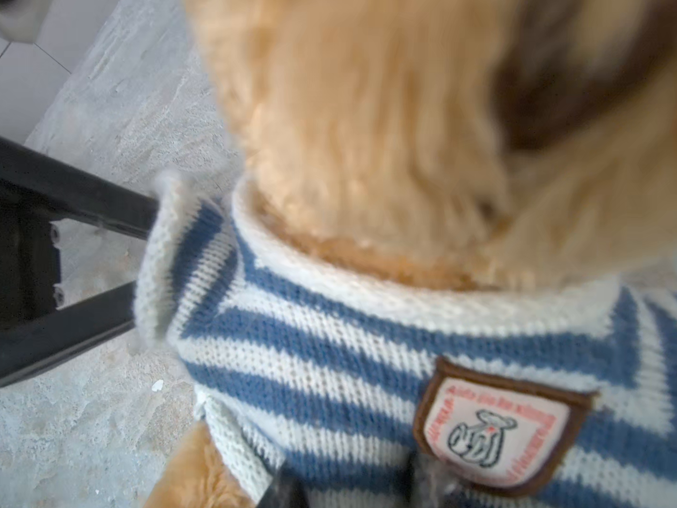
- Distance of the sewn badge at (493, 425) from the lens?
- 7.5 centimeters
- The sewn badge at (493, 425) less wide than 2 centimeters?
- No
- Need depth of the blue-and-white striped knit sweater at (309, 345) from the camera.
- 7.8 centimeters
